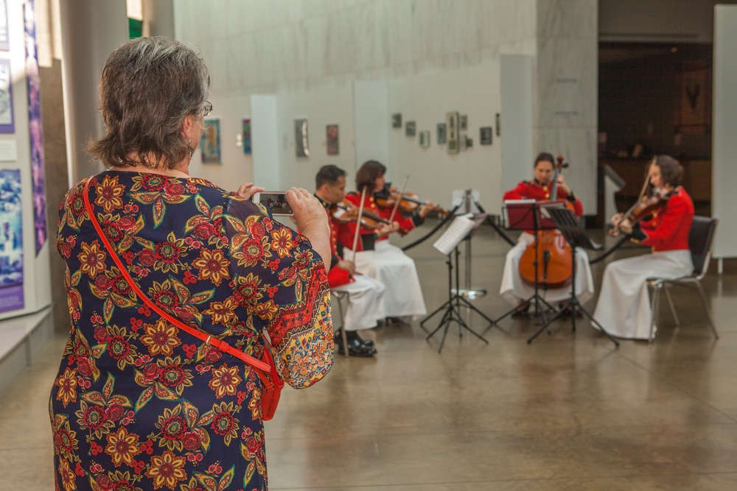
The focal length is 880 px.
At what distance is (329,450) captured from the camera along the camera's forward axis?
4.24 metres

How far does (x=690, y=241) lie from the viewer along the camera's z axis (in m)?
6.63

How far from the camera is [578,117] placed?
1295cm

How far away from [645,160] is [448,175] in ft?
11.5

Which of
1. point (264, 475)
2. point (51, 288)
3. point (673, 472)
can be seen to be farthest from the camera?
point (51, 288)

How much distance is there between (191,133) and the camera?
68.7 inches

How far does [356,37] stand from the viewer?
15.6 meters

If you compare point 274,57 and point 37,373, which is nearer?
point 37,373

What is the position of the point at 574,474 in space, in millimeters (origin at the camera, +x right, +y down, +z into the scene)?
(907, 1009, 3859)

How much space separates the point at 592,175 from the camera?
43.1 ft

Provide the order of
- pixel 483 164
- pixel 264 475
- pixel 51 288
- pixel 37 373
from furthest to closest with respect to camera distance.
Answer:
1. pixel 483 164
2. pixel 51 288
3. pixel 37 373
4. pixel 264 475

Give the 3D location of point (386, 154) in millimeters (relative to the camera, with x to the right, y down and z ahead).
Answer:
(305, -1530, 14797)

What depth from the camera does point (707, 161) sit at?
47.6 feet

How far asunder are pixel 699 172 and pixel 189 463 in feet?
46.6

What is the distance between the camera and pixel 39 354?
6203 mm

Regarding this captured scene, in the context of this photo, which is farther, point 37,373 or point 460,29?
point 460,29

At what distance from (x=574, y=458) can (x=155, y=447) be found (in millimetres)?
2783

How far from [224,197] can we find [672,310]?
233 inches

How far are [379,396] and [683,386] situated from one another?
5.92ft

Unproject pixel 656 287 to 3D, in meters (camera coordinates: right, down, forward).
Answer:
(2.07, 0.30, 6.32)

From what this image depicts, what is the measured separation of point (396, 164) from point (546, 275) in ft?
27.1

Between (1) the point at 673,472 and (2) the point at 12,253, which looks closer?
(1) the point at 673,472

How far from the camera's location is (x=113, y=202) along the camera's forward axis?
1.66 metres
